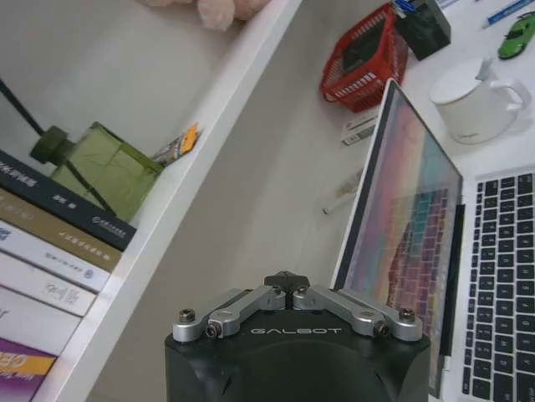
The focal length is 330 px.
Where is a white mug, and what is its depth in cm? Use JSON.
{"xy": [476, 100], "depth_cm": 45.6}
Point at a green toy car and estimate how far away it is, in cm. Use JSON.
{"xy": [518, 35], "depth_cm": 55.4}
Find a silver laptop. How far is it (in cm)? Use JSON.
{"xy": [410, 218], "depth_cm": 35.9}
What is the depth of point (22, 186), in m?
0.26
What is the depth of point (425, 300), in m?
0.35
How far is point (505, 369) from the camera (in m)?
0.32
